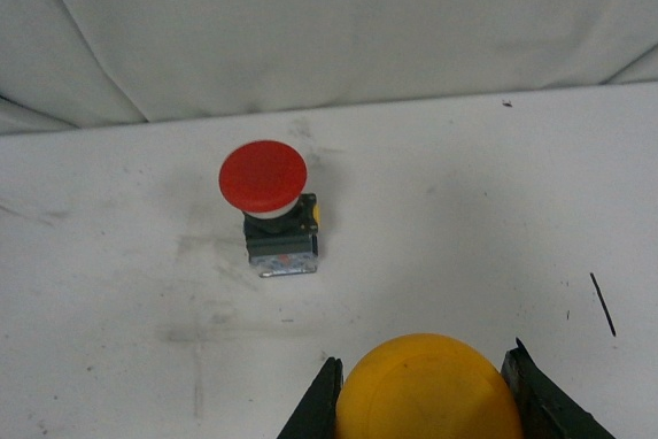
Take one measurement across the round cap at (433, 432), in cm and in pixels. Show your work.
Actual size: about 3.4 cm
Opposite edges: (335, 432), (521, 432)
Apparent size = 521 - 335 = 186 px
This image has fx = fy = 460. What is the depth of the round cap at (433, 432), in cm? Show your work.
Depth = focal length * actual size / apparent size = 460 * 3.4 / 186 = 8.4 cm
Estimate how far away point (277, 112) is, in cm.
31.0
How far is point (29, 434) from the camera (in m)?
0.218
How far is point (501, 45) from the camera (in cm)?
27.2
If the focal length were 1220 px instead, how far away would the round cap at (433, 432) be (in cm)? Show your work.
Depth = focal length * actual size / apparent size = 1220 * 3.4 / 186 = 22.3 cm
